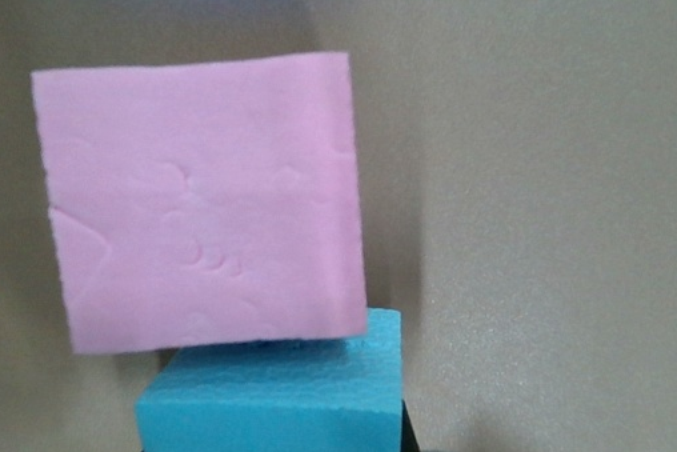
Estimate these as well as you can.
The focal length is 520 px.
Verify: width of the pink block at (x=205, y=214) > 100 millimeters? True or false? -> False
